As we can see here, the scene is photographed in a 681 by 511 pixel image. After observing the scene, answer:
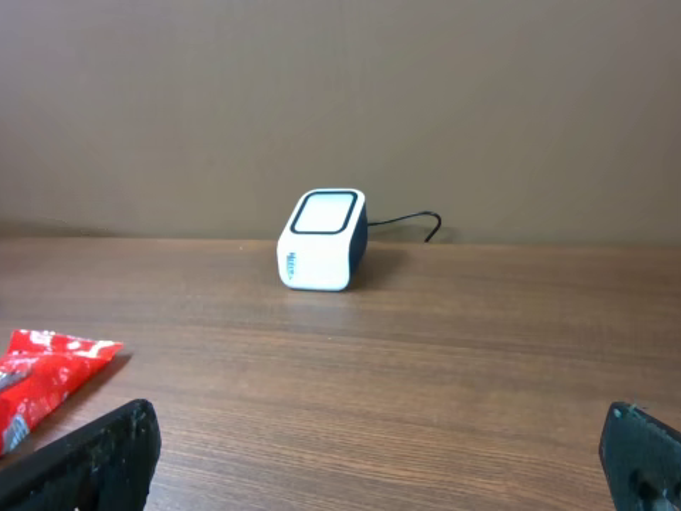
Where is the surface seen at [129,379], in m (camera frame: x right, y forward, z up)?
(-0.192, 0.439, -0.114)

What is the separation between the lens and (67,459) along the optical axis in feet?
0.237

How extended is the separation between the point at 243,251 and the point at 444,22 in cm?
40.6

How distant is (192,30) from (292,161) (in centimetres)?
21.3

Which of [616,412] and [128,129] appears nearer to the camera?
[616,412]

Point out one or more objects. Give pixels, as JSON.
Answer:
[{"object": "dark cable", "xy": [422, 213]}]

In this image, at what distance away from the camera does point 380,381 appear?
0.387 metres

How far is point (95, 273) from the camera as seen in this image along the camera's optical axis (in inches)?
26.97

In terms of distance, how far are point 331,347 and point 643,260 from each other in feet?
1.237

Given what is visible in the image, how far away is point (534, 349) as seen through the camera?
392 millimetres

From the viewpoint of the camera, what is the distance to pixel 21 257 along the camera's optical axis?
2.568 feet

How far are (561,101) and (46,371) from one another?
23.02 inches

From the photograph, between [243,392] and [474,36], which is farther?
[474,36]

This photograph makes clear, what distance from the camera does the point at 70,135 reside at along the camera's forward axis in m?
0.769

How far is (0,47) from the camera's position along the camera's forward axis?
73.7 centimetres

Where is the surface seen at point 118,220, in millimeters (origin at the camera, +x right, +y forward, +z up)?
(-375, 815, 59)

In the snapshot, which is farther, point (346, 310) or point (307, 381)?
point (346, 310)

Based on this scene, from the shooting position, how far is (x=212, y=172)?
71.2 cm
